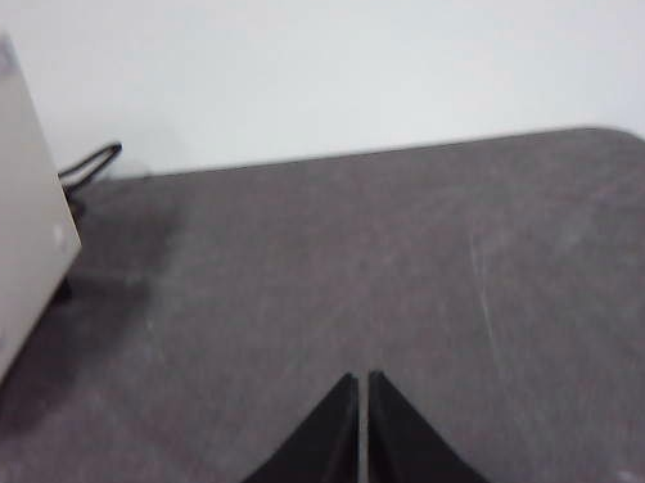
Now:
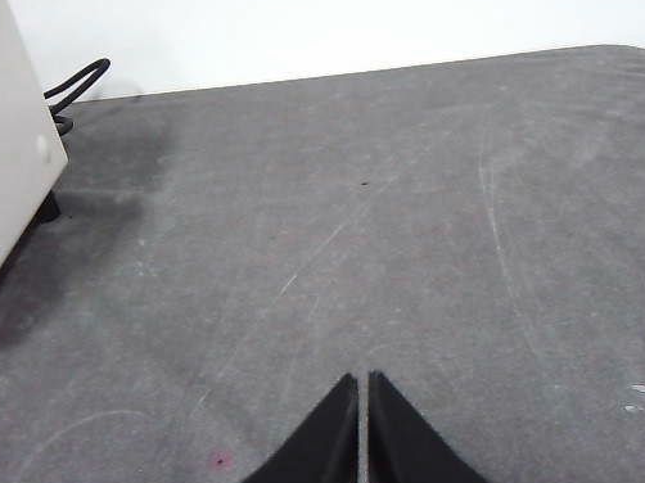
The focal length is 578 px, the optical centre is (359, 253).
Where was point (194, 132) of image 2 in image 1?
[201, 213]
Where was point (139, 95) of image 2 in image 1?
[149, 175]
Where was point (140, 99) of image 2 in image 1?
[150, 179]
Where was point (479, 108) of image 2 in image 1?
[471, 190]
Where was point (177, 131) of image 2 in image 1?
[185, 212]
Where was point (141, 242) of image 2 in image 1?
[150, 325]
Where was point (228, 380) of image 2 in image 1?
[231, 468]
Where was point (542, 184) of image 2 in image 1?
[531, 267]
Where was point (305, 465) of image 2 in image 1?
on the gripper
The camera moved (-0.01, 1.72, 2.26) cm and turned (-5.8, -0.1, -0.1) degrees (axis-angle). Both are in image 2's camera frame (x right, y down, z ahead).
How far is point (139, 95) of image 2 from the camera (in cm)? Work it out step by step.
Same point in image 1: (149, 175)
Lens distortion: small
Corrected for the turn = (149, 175) rotated by (5.8, 0.1, 0.1) degrees = (146, 114)
Shift in y = 114 - 95 = 19 px
Pixels from centre = 114 - 253 = -139 px
Depth = (focal length · move down - pixels from centre · move ahead) / shift = (578 · 1.72 - (-139) · 2.26) / 19 = (994.16 - (-314.14)) / 19 = 1308.3 / 19 = 68.9 cm
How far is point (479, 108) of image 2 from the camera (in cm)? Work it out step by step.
Same point in image 1: (471, 190)
Lens distortion: small
Corrected for the turn = (471, 190) rotated by (5.8, 0.1, 0.1) degrees = (474, 130)
Shift in y = 130 - 108 = 22 px
Pixels from centre = 130 - 253 = -123 px
Depth = (focal length · move down - pixels from centre · move ahead) / shift = (578 · 1.72 - (-123) · 2.26) / 22 = (994.16 - (-277.98)) / 22 = 1272.14 / 22 = 57.8 cm
